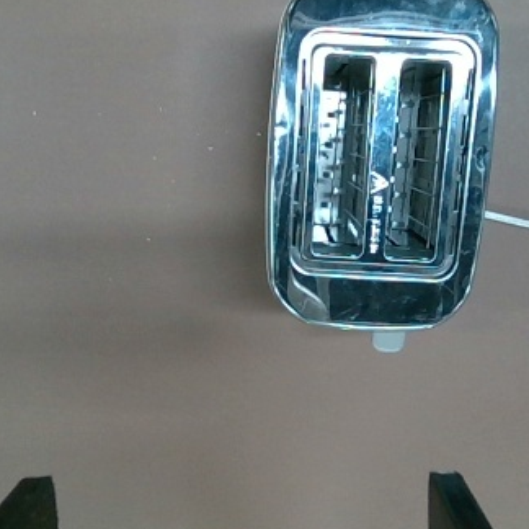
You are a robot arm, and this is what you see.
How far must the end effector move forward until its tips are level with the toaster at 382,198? Approx. 287 millimetres.
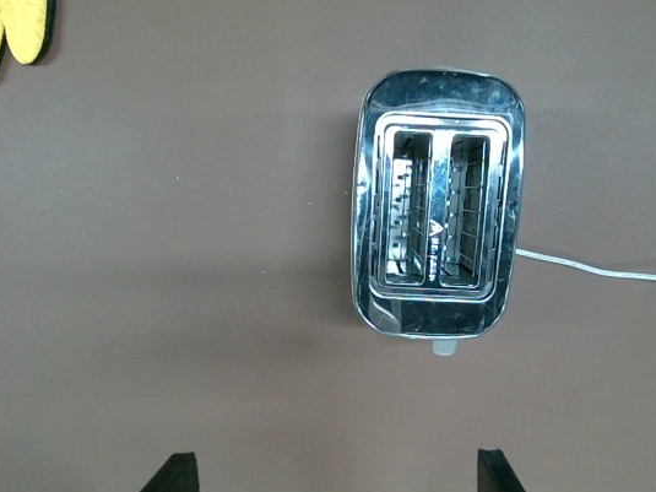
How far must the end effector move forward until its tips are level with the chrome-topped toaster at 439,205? Approx. 288 millimetres.
